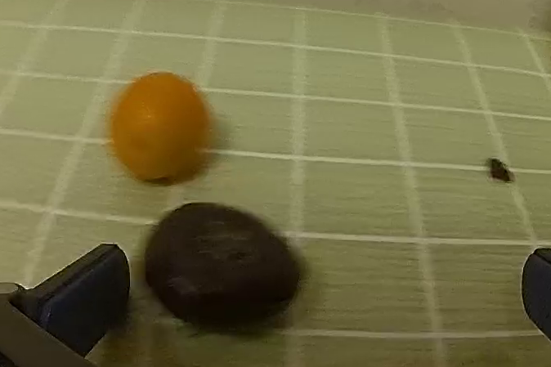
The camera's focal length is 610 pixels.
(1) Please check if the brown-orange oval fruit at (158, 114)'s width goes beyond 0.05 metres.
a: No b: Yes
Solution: a: No
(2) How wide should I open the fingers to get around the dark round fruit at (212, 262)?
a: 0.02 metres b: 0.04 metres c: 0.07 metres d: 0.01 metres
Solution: b: 0.04 metres
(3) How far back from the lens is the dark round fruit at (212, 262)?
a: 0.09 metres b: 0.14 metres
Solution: b: 0.14 metres
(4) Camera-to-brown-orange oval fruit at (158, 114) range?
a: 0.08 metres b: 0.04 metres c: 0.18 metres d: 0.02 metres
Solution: c: 0.18 metres
